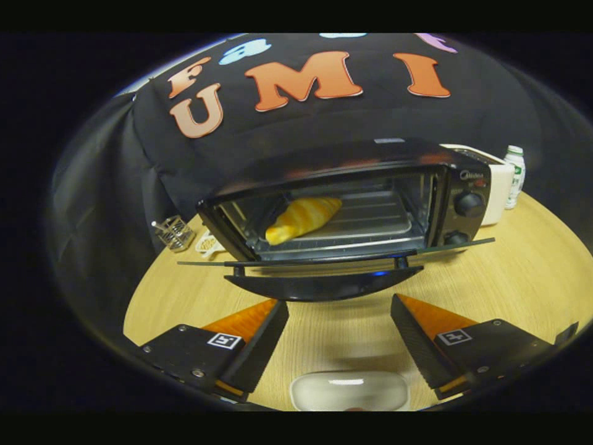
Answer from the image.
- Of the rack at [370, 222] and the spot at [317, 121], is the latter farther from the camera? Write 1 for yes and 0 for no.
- 1
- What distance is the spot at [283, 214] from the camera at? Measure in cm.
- 36 centimeters
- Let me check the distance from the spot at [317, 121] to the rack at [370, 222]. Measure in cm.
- 52 centimeters
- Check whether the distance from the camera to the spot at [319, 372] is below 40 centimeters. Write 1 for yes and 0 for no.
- 1
